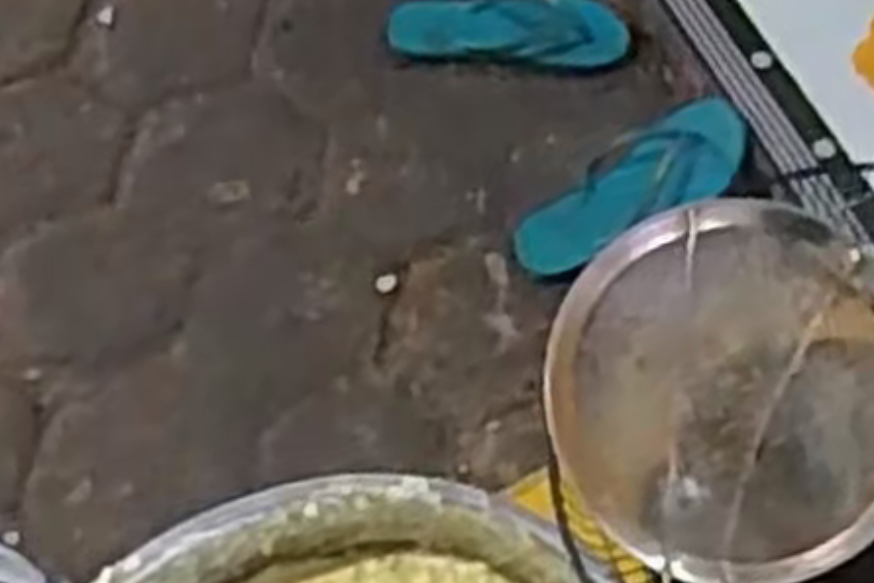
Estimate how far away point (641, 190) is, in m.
1.524
